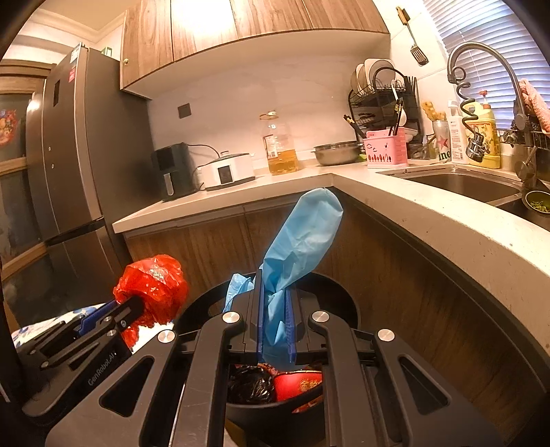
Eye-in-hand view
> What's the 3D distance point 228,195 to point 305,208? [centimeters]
68.7 cm
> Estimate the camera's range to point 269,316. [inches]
3.8 in
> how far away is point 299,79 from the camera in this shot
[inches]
43.4 in
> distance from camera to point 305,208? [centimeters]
9.7 cm
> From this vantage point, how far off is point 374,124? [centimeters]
101.5 cm
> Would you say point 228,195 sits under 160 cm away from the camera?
yes
